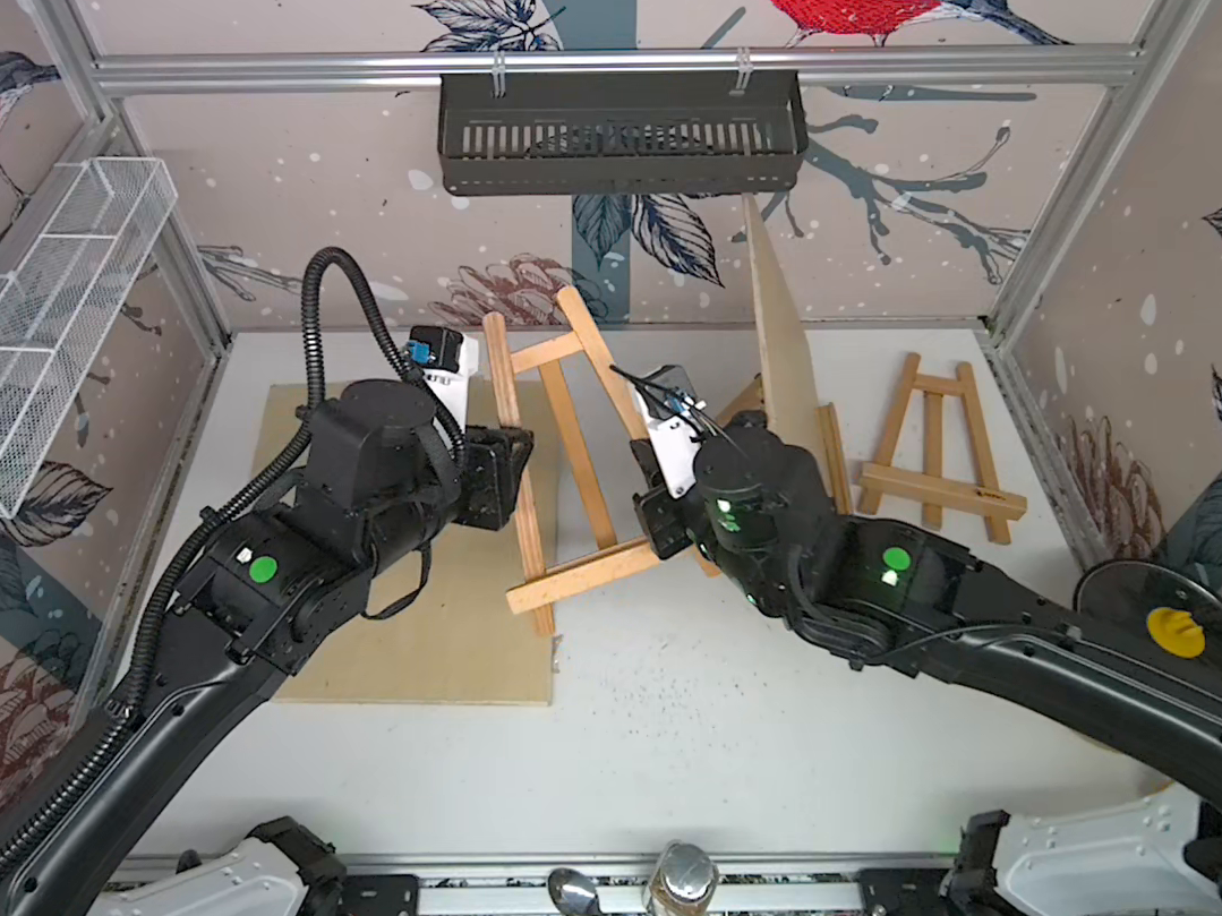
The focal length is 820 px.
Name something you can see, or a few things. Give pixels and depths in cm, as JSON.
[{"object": "metal spoon red handle", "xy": [573, 896], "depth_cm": 75.2}, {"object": "small metal cup", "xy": [683, 884], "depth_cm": 67.0}, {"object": "black hanging basket", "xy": [513, 134], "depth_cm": 107.8}, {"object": "horizontal aluminium rail", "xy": [743, 74], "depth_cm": 91.6}]
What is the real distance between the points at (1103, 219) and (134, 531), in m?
1.30
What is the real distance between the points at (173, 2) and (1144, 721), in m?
1.06
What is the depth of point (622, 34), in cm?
95.0
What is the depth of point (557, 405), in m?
0.72
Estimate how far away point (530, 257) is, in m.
1.20
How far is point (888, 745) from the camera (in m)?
0.85
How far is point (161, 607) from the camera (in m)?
0.45
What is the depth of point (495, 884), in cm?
77.9
